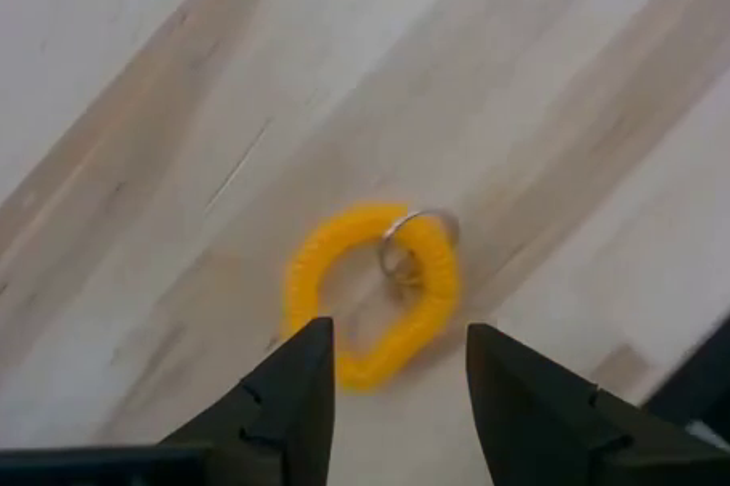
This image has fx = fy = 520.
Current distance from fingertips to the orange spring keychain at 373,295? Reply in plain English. Measured from the fingertips, the orange spring keychain at 373,295 is 6.7 cm away.
